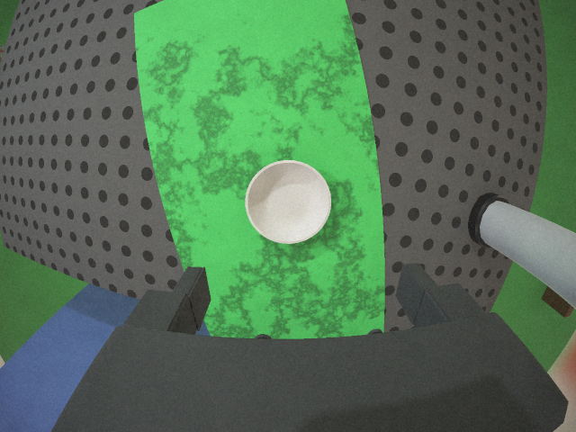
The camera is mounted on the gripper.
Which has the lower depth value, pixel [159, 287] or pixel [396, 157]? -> pixel [396, 157]
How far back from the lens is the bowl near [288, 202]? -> 12.6in
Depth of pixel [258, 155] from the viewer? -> 12.1in
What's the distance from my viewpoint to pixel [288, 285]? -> 14.2in
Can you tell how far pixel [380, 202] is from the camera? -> 12.8in
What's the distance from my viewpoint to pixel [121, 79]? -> 10.7in
